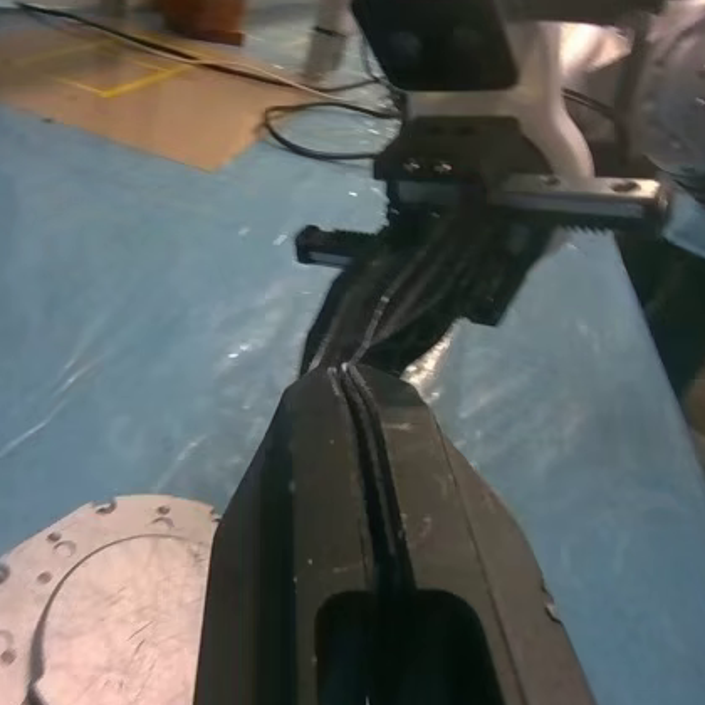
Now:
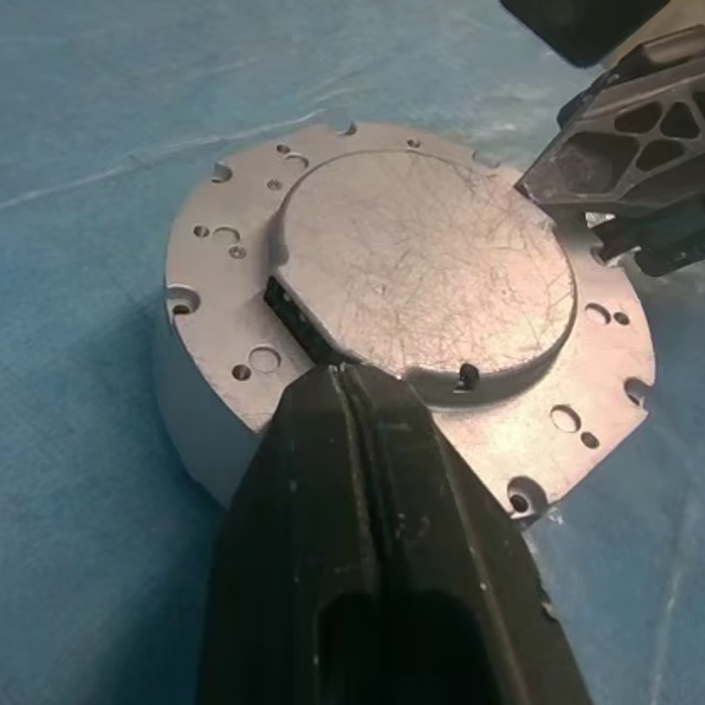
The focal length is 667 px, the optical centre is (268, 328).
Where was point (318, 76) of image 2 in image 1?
[61, 359]
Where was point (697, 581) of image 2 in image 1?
out of view
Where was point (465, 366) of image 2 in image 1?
out of view
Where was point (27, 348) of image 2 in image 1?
out of view
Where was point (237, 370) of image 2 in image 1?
out of view
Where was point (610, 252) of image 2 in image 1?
hidden
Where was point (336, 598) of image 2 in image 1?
on the gripper
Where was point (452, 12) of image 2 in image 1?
[188, 229]
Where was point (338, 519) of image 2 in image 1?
on the gripper
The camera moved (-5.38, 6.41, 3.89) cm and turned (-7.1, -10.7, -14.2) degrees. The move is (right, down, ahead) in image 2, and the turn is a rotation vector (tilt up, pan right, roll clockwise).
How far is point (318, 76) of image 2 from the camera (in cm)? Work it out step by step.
In image 1: (61, 359)
Lens distortion: small
Without the rotation = (61, 359) rotated by (7.1, 10.7, 14.2) degrees = (198, 242)
Parallax in y = 242 - 76 = 166 px
Pixels from centre = 242 - 328 = -86 px
Depth = (focal length · move down - pixels from centre · move ahead) / parallax = (667 · 6.41 - (-86) · 3.89) / 166 = (4275.47 - (-334.54)) / 166 = 4610.01 / 166 = 27.8 cm
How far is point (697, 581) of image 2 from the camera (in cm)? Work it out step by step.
In image 1: out of view, so can't triangulate
Estimated depth ≈ 14.5 cm
